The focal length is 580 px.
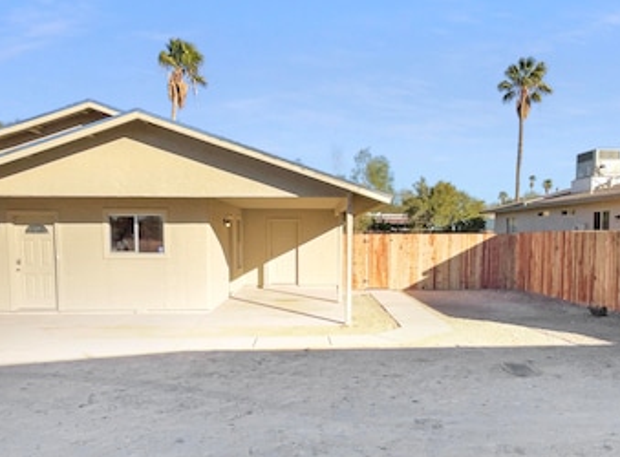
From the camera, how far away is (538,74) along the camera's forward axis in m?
39.3

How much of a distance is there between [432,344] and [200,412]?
4705 mm

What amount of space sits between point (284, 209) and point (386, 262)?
12.7 feet

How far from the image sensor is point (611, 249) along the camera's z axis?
13.0 metres

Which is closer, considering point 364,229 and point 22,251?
point 22,251

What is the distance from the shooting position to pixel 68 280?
1338 centimetres

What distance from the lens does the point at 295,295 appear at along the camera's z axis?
55.8ft

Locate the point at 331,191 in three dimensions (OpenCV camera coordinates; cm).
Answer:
(45, -72, 1167)

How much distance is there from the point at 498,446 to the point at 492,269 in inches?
615

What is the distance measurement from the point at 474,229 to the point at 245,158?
90.1 ft

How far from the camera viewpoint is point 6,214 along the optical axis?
1350 cm

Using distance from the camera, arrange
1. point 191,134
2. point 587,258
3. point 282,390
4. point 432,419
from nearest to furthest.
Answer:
point 432,419 < point 282,390 < point 191,134 < point 587,258

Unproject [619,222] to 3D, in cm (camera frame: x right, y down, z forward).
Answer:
(1042, -19, 1928)

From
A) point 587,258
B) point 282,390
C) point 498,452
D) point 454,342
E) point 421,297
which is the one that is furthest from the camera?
point 421,297

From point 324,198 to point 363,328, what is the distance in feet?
9.28

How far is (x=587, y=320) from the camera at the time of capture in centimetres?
1196

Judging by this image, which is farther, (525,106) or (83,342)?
(525,106)

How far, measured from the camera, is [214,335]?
10254 mm

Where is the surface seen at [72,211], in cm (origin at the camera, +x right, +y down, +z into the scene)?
(-531, -36, 1339)

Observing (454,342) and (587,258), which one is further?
(587,258)

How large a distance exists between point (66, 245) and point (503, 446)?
36.9ft

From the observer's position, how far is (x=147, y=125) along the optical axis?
12049 mm

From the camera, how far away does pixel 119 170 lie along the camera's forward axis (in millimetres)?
12217
